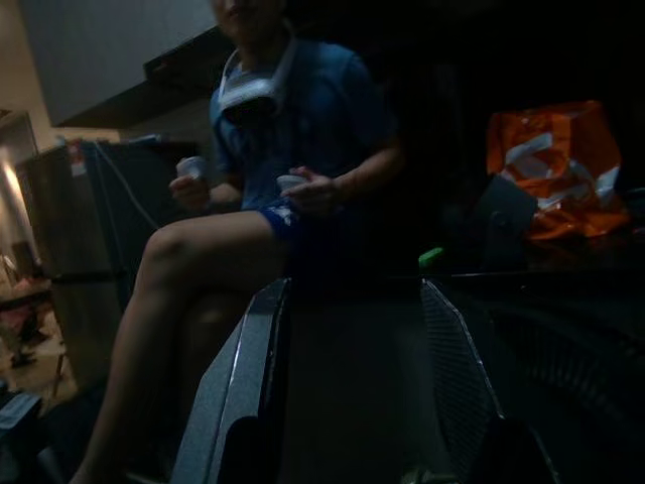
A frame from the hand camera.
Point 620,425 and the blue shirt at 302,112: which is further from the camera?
The blue shirt at 302,112.
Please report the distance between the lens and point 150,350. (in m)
0.658 metres.
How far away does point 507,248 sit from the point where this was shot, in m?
0.721 metres.
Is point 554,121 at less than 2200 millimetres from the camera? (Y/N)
Y.
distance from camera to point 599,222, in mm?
864 millimetres.
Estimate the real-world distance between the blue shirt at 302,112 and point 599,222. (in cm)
69.1 centimetres.
